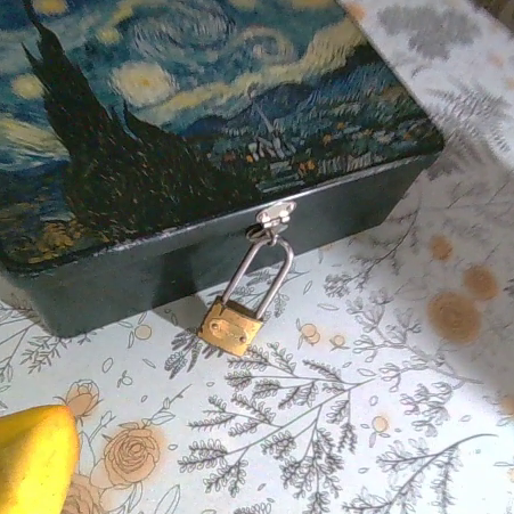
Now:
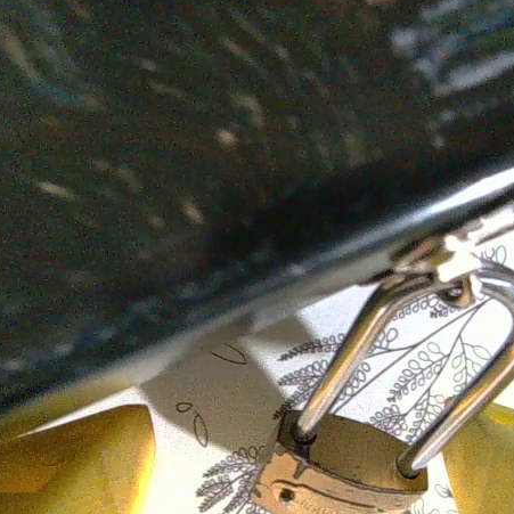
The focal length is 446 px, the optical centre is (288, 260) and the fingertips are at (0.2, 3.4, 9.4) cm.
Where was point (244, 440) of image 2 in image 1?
[191, 324]
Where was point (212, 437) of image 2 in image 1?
[179, 322]
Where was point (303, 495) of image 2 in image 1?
[221, 324]
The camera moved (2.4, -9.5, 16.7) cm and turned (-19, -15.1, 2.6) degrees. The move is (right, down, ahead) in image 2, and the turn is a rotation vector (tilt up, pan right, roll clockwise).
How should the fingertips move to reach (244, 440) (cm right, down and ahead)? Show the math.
Match in image 1: (191, 324)
Lens distortion: small
Without the rotation = (191, 324) rotated by (19, 15.1, -2.6) degrees = (310, 176)
Shift in y = 176 − 440 = -264 px
Pixels from centre = 176 − 260 = -84 px
Depth = (focal length × move down − pixels from centre × move ahead) ÷ shift = (446 × (-9.5) − (-84) × 16.7) ÷ (-264) = (-4237 − (-1402.8)) ÷ (-264) = -2834.2 ÷ (-264) = 10.7 cm
Right of the camera = (x − centre x) × depth ÷ focal length = (244 − 288) × 10.7 ÷ 446 = -1.1 cm
Down from the camera = (y − centre y) × depth ÷ focal length = (440 − 260) × 10.7 ÷ 446 = 4.3 cm
Offset = (right, down, depth) − fingertips = (-1.1, 4.3, 10.7) − (0.2, 3.4, 9.4) = (-1.3, 0.9, 1.3) cm
Between the fingers? maybe
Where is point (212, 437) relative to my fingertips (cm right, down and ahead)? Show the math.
Match in image 1: (179, 322)
Lens distortion: small
Without the rotation = (179, 322) rotated by (19, 15.1, -2.6) degrees = (299, 174)
Shift in y = 174 − 437 = -263 px
Pixels from centre = 174 − 260 = -86 px
Depth = (focal length × move down − pixels from centre × move ahead) ÷ shift = (446 × (-9.5) − (-86) × 16.7) ÷ (-263) = (-4237 − (-1436.2)) ÷ (-263) = -2800.8 ÷ (-263) = 10.6 cm
Right of the camera = (x − centre x) × depth ÷ focal length = (212 − 288) × 10.6 ÷ 446 = -1.8 cm
Down from the camera = (y − centre y) × depth ÷ focal length = (437 − 260) × 10.6 ÷ 446 = 4.2 cm
Offset = (right, down, depth) − fingertips = (-1.8, 4.2, 10.6) − (0.2, 3.4, 9.4) = (-2.0, 0.8, 1.2) cm
Between the fingers? maybe
